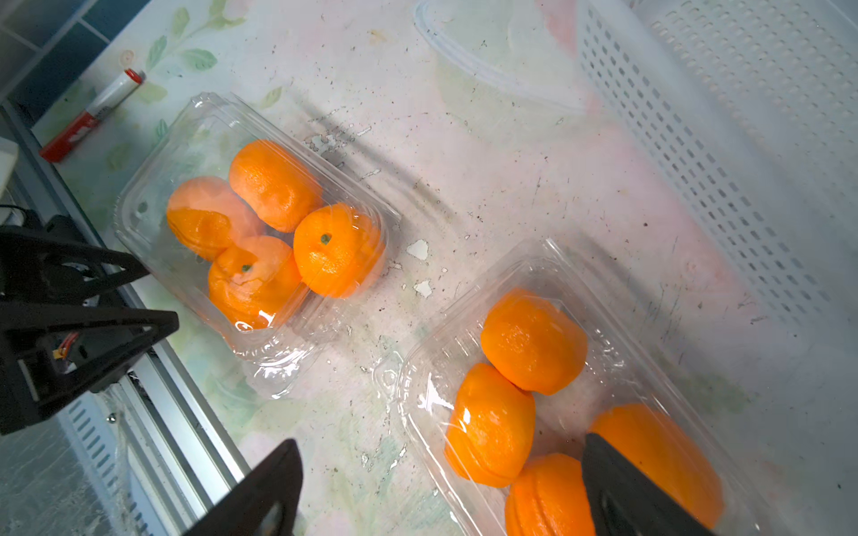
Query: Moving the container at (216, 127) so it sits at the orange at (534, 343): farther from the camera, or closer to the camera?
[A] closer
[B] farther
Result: [A]
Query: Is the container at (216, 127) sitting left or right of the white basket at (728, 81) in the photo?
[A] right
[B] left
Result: [B]
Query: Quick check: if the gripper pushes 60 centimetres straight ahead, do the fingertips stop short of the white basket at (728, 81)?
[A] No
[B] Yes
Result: [A]
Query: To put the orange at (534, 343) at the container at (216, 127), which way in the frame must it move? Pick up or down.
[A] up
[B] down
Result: [A]
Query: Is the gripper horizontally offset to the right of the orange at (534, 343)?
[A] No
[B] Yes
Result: [A]
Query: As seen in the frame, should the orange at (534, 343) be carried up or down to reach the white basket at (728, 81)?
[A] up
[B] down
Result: [A]
